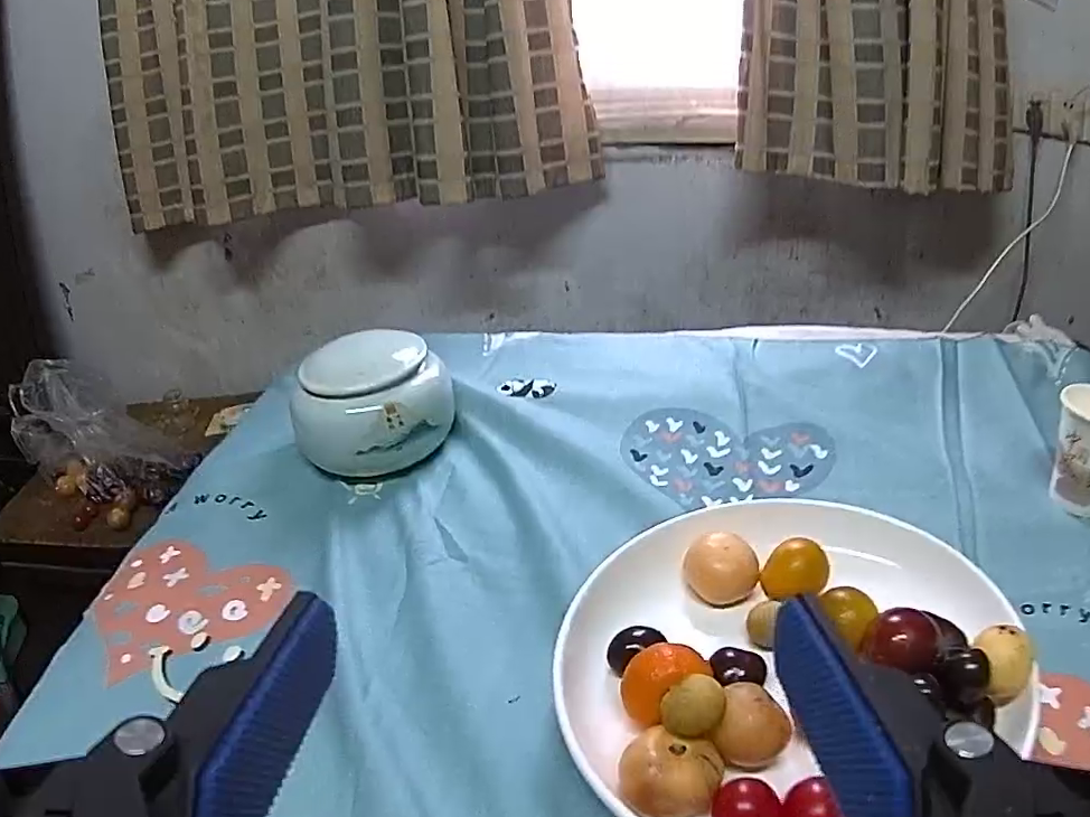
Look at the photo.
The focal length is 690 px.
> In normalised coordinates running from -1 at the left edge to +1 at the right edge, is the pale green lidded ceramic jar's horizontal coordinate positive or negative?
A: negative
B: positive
A
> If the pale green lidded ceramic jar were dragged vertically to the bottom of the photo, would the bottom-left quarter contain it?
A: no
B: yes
B
